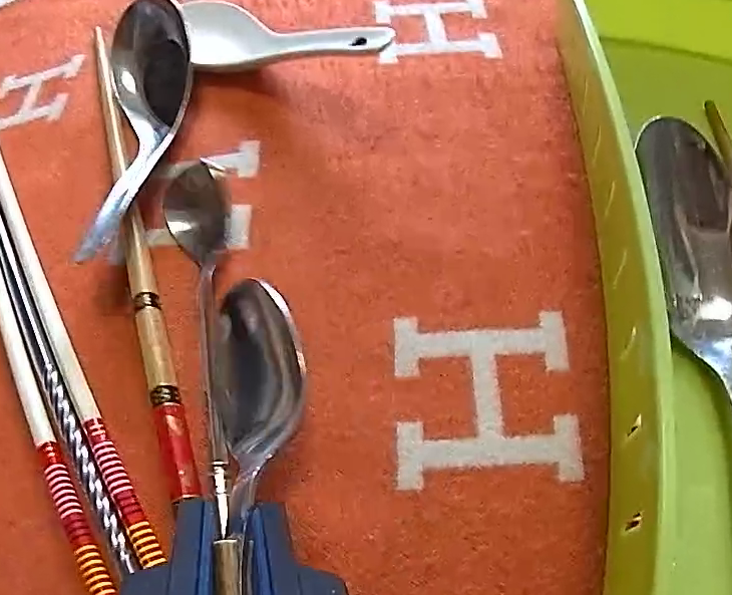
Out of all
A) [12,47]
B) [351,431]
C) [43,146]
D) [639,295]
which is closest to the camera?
[639,295]

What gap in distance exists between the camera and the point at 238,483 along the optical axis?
0.127 m

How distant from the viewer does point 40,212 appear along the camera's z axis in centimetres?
19.8

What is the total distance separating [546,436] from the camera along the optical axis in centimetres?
14.4

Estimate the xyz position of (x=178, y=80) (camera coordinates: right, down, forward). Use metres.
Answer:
(-0.063, -0.079, 0.204)

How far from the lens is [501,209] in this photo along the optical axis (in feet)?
0.588

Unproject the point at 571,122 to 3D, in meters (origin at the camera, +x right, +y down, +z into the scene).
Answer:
(0.071, -0.059, 0.196)

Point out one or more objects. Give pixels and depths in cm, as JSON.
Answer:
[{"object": "deep metal spoon", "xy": [150, 85], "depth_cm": 20.9}, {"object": "red-ended chopstick", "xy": [150, 346], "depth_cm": 15.8}, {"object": "thin teaspoon", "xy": [201, 216], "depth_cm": 17.9}, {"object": "large spoon", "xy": [702, 246], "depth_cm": 14.4}, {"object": "orange cloth", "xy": [401, 206], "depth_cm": 18.2}, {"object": "white ladle spoon", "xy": [261, 45], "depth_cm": 21.4}]

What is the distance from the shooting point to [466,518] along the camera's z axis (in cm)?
13.6

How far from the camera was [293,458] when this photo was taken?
14.6 cm

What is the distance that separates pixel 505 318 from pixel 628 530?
0.066 meters

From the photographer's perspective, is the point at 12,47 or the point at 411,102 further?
the point at 12,47

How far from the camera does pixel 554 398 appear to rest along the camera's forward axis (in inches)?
5.87

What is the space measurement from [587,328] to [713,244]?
0.140 feet

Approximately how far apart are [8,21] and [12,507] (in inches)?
10.98

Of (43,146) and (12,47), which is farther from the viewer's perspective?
(12,47)

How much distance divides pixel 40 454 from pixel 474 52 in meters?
0.200

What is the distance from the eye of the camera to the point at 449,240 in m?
0.175
